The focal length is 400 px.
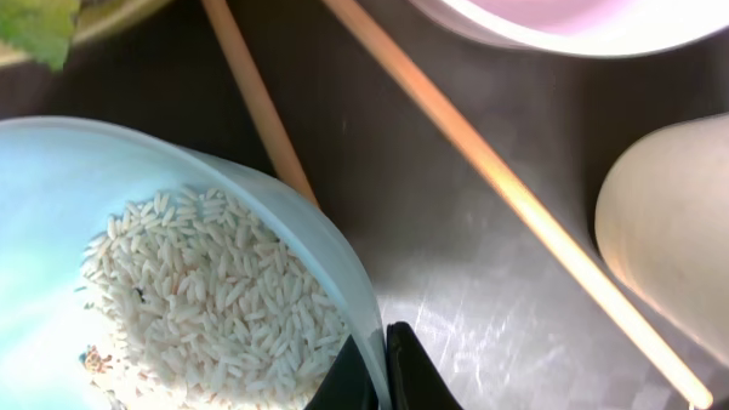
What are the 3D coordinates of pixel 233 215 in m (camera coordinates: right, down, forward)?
(-0.040, 0.003, 0.122)

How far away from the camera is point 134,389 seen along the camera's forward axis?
129 millimetres

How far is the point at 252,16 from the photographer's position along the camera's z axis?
0.12 metres

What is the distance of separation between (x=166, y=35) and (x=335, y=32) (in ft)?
0.16

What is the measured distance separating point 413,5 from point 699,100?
0.10 m

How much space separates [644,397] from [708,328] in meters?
0.08

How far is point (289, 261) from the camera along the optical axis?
0.12 meters

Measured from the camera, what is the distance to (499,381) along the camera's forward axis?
0.14 meters

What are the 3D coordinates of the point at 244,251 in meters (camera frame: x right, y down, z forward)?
(-0.037, 0.014, 0.123)

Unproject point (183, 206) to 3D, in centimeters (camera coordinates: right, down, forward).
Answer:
(-5.6, 0.1, 12.3)

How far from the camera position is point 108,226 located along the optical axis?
0.404 ft

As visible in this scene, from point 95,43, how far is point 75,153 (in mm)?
38

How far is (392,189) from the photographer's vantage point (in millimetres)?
126

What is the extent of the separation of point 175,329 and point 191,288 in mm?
15

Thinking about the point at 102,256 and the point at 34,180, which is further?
the point at 102,256

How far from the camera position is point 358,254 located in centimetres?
12.9

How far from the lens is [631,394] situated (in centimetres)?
14.1

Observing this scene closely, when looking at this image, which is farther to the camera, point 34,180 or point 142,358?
point 142,358

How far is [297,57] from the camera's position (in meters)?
0.12

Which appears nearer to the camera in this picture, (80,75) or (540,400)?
(80,75)
